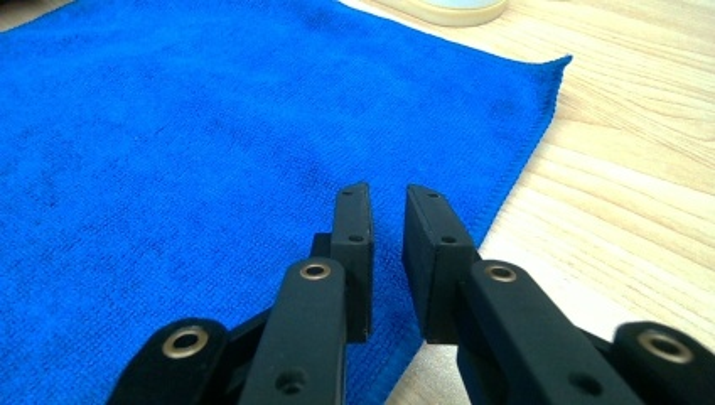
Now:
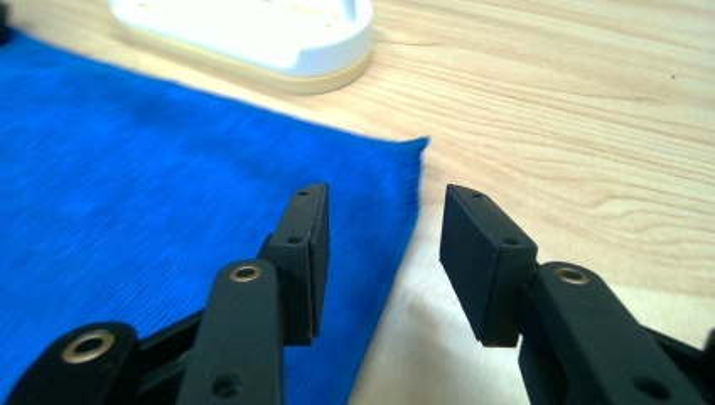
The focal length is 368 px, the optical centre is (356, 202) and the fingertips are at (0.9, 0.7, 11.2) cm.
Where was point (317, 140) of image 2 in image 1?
[461, 58]
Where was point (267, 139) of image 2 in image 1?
[417, 52]
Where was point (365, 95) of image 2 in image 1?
[500, 33]
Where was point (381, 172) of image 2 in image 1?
[519, 85]
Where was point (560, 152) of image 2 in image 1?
[682, 97]
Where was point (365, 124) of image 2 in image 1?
[502, 51]
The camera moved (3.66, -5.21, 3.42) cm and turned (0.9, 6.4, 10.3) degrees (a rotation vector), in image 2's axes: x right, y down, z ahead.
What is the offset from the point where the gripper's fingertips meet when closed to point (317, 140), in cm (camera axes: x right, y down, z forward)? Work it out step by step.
Same point in image 1: (461, 58)
Lens distortion: small
Without the rotation = (461, 58) rotated by (-0.9, -6.4, -10.3) degrees = (392, 55)
Disparity in y = 55 - 140 = -85 px
Pixels from centre = 55 - 202 = -147 px
Depth = (focal length × move down - pixels from centre × move ahead) / disparity = (368 × (-5.21) - (-147) × 3.42) / (-85) = (-1917.28 - (-502.74)) / (-85) = -1414.54 / (-85) = 16.6 cm
Right of the camera = (x - centre x) × depth / focal length = (317 - 356) × 16.6 / 368 = -1.8 cm
Down from the camera = (y - centre y) × depth / focal length = (140 - 202) × 16.6 / 368 = -2.8 cm
Offset = (right, down, depth) - fingertips = (-1.8, -2.8, 16.6) - (0.9, 0.7, 11.2) = (-2.7, -3.5, 5.4) cm
Is that point where the fingertips would close? no
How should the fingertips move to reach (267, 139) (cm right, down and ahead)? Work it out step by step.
Same point in image 1: (417, 52)
Lens distortion: small
Without the rotation = (417, 52) rotated by (-0.9, -6.4, -10.3) degrees = (349, 55)
Disparity in y = 55 - 139 = -84 px
Pixels from centre = 55 - 202 = -147 px
Depth = (focal length × move down - pixels from centre × move ahead) / disparity = (368 × (-5.21) - (-147) × 3.42) / (-84) = (-1917.28 - (-502.74)) / (-84) = -1414.54 / (-84) = 16.8 cm
Right of the camera = (x - centre x) × depth / focal length = (267 - 356) × 16.8 / 368 = -4.1 cm
Down from the camera = (y - centre y) × depth / focal length = (139 - 202) × 16.8 / 368 = -2.9 cm
Offset = (right, down, depth) - fingertips = (-4.1, -2.9, 16.8) - (0.9, 0.7, 11.2) = (-5.0, -3.6, 5.6) cm
Is that point where the fingertips would close? no
